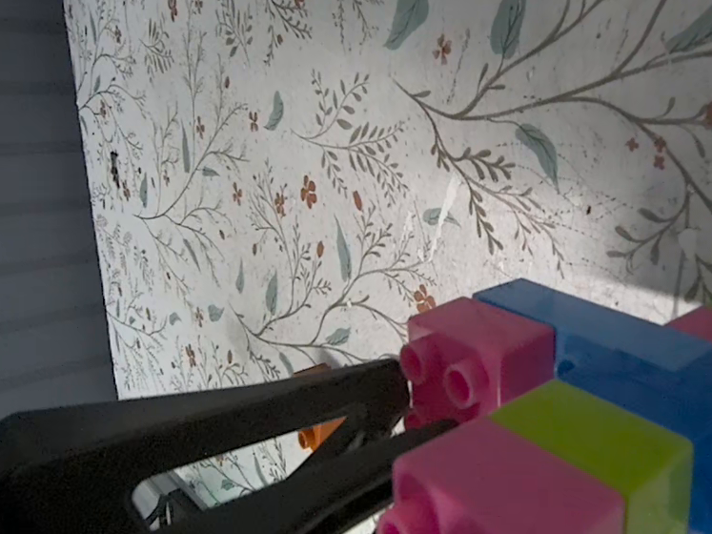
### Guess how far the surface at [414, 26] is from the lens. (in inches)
Depth: 10.4 in.

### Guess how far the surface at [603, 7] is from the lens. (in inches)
Depth: 7.2 in.

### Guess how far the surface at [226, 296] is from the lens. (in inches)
Depth: 19.2 in.

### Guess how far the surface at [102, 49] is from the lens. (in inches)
Depth: 24.7 in.

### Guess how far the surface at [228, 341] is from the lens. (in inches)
Depth: 19.6 in.

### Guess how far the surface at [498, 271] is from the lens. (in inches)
Depth: 9.6 in.

